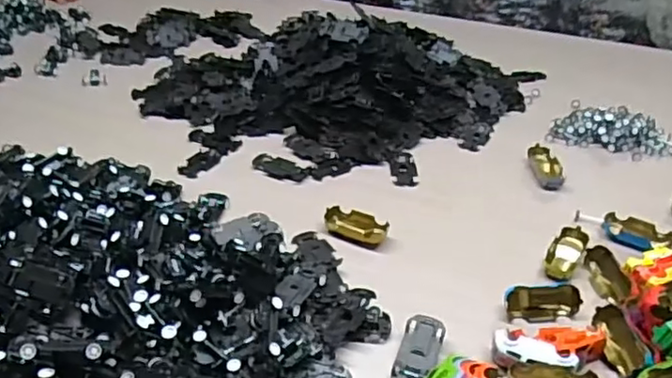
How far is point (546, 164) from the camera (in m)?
0.698
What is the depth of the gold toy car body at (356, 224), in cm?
62.0
